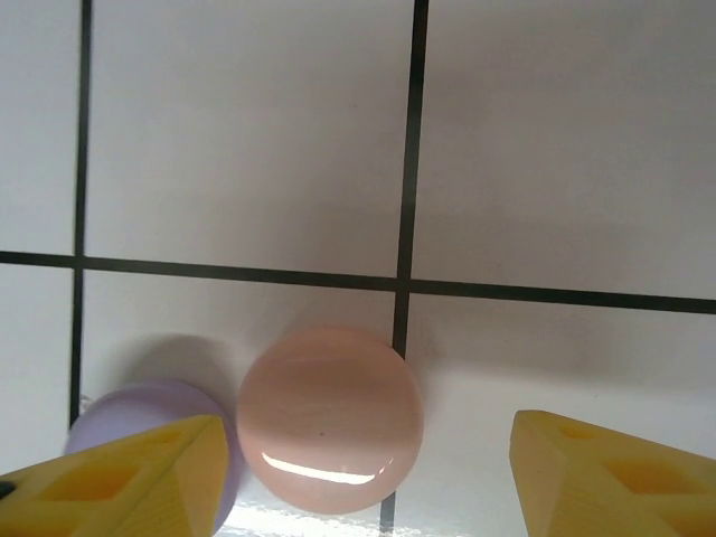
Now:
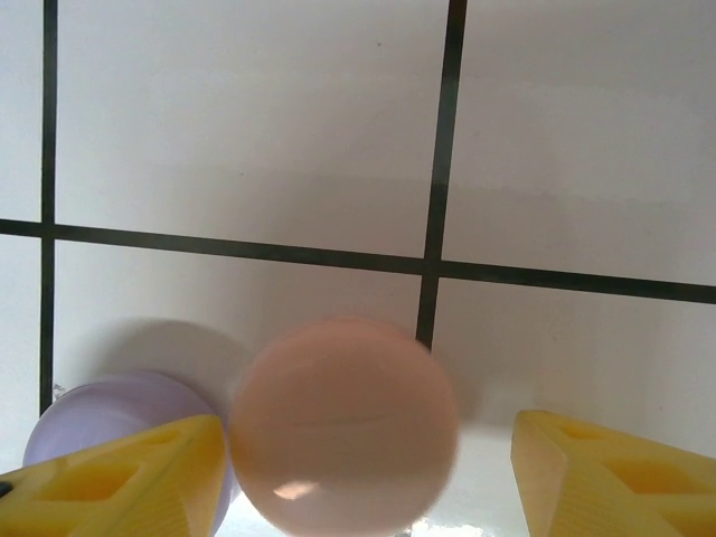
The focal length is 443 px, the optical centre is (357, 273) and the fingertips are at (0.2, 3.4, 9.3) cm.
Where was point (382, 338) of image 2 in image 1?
[362, 345]
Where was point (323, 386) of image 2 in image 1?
[314, 384]
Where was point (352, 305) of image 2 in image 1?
[338, 319]
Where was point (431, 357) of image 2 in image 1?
[404, 362]
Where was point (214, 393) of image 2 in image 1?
[223, 396]
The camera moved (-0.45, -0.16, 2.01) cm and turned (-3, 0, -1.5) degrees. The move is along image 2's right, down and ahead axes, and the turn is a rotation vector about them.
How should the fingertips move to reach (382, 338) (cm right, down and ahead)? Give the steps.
Same point in image 1: (362, 345)
Lens distortion: small
Corrected for the turn = (362, 345) rotated by (3, 0, 1.5) degrees = (360, 321)
Parallax in x = 360 - 382 = -22 px
Pixels from centre = 360 - 357 = 3 px
Depth = (focal length × move right - pixels from centre × move ahead) / parallax = (443 × (-0.45) - 3 × 2.01) / (-22) = (-199.35 - 6.03) / (-22) = -205.38 / (-22) = 9.3 cm
Right of the camera = (x - centre x) × depth / focal length = (382 - 357) × 9.3 / 443 = 0.5 cm
Down from the camera = (y - centre y) × depth / focal length = (338 - 273) × 9.3 / 443 = 1.4 cm
Offset = (right, down, depth) - fingertips = (0.5, 1.4, 9.3) - (0.2, 3.4, 9.3) = (0.3, -2.0, 0.0) cm
Is that point where the fingertips would close? no
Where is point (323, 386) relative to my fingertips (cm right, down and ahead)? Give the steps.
Same point in image 1: (314, 384)
Lens distortion: small
Corrected for the turn = (314, 384) rotated by (3, 0, 1.5) degrees = (312, 359)
Parallax in y = 359 - 386 = -27 px
Pixels from centre = 359 - 273 = 86 px
Depth = (focal length × move down - pixels from centre × move ahead) / parallax = (443 × (-0.16) - 86 × 2.01) / (-27) = (-70.88 - 172.86) / (-27) = -243.74 / (-27) = 9.0 cm
Right of the camera = (x - centre x) × depth / focal length = (323 - 357) × 9.0 / 443 = -0.7 cm
Down from the camera = (y - centre y) × depth / focal length = (386 - 273) × 9.0 / 443 = 2.3 cm
Offset = (right, down, depth) - fingertips = (-0.7, 2.3, 9.0) - (0.2, 3.4, 9.3) = (-0.9, -1.1, -0.3) cm
Is that point where the fingertips would close? maybe
